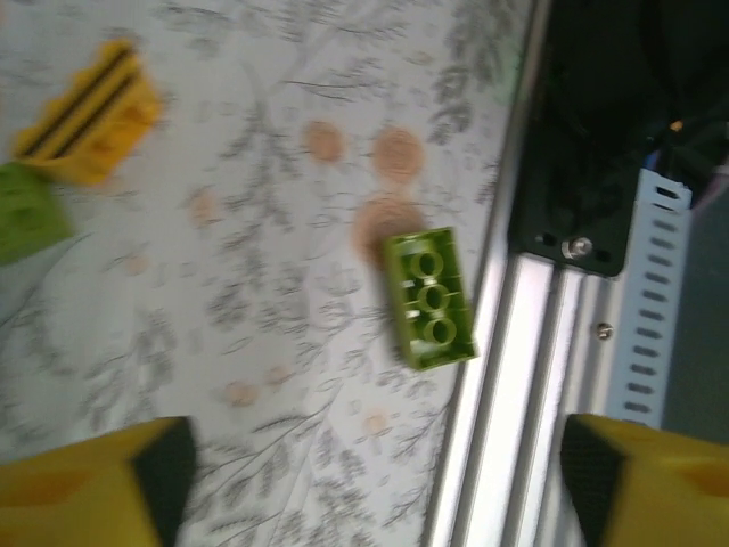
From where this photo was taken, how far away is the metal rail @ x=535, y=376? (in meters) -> 0.242 m.
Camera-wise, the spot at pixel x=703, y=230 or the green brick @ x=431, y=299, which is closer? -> The green brick @ x=431, y=299.
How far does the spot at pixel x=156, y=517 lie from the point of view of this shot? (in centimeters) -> 7.9 cm.
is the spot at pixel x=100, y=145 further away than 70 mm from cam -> Yes.
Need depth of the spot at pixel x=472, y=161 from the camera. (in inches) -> 9.5 in.
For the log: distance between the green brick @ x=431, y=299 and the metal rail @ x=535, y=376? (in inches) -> 3.2 in.
